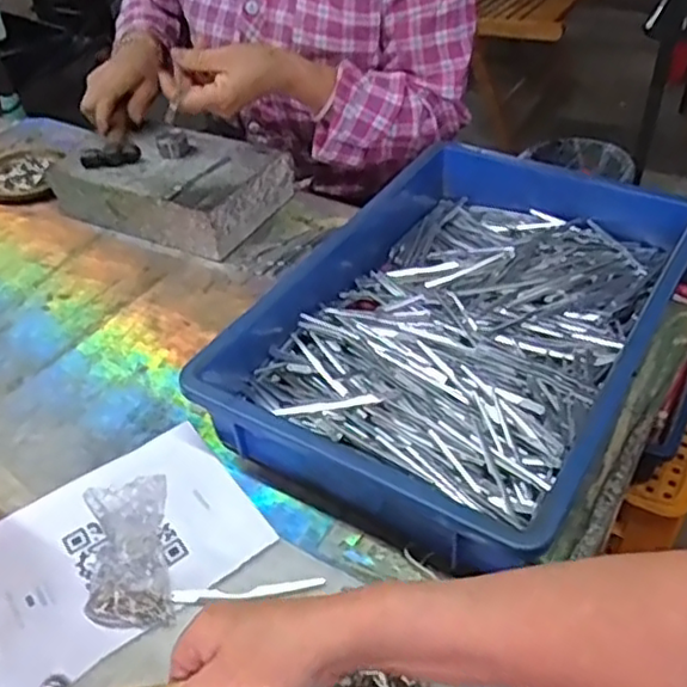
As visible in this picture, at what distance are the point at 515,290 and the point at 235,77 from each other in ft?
1.13

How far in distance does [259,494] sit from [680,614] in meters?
0.31

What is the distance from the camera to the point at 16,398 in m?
0.65

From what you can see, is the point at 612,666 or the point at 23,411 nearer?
the point at 612,666

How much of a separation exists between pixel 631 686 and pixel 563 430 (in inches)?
9.29

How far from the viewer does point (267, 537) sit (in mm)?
526

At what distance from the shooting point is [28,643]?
1.561ft

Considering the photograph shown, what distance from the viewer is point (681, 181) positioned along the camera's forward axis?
174.4 centimetres

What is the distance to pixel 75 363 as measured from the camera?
0.67 m

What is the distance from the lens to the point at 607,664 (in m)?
0.33

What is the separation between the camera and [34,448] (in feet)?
1.99

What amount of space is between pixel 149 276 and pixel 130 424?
7.71 inches

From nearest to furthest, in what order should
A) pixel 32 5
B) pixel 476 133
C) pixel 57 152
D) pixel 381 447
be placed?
pixel 381 447 → pixel 57 152 → pixel 476 133 → pixel 32 5

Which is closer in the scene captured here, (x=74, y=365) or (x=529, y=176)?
(x=74, y=365)

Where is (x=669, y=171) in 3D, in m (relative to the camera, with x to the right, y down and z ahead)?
(0.756, -0.398, 1.718)

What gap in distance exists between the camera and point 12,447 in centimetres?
60.6

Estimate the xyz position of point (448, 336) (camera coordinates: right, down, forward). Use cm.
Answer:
(8.9, -0.6, 62.6)

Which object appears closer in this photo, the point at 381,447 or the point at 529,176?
the point at 381,447

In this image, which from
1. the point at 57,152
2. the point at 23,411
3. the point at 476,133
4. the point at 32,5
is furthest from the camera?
the point at 32,5

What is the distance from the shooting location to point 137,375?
65.5cm

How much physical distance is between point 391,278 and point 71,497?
1.116 ft

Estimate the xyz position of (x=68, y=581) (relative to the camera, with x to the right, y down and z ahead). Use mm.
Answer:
(-188, 163, 510)

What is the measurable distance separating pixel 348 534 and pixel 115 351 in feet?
0.95
